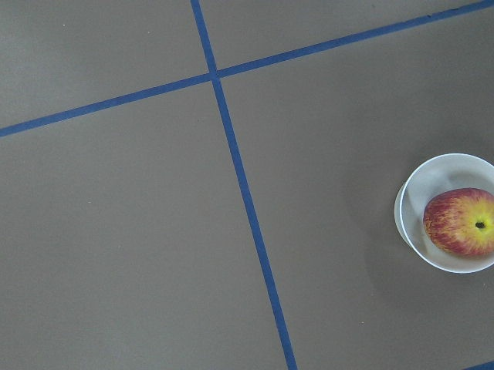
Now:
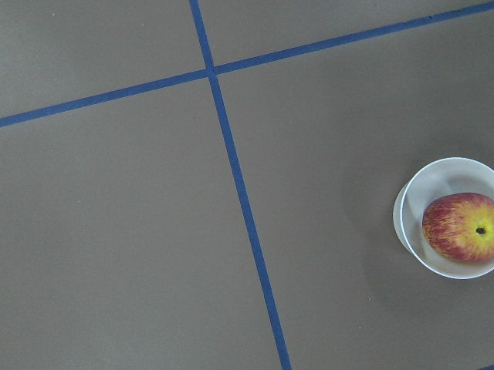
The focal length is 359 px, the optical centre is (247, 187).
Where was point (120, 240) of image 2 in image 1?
[129, 239]
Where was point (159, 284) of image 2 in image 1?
[167, 281]
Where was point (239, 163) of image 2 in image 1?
[242, 163]
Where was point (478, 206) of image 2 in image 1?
[477, 200]
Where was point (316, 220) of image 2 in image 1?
[319, 217]
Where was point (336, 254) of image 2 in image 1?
[339, 251]
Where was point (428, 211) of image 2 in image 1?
[429, 207]
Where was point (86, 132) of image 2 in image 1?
[95, 136]
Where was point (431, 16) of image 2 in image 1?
[430, 15]
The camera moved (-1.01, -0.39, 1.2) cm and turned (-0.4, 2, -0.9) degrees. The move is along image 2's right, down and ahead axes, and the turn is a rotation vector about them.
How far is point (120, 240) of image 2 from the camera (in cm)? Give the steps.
Same point in image 1: (129, 239)
Lens distortion: small
Corrected for the turn = (129, 239) rotated by (0.4, -2, 0.9) degrees = (114, 235)
Shift in x = 114 - 120 = -6 px, too small to triangulate
Depth by eye ≈ 39.1 cm
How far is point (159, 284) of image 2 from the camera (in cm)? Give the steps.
Same point in image 1: (167, 281)
Lens distortion: small
Corrected for the turn = (167, 281) rotated by (0.4, -2, 0.9) degrees = (152, 278)
Shift in x = 152 - 159 = -7 px, too small to triangulate
Depth by eye ≈ 38.8 cm
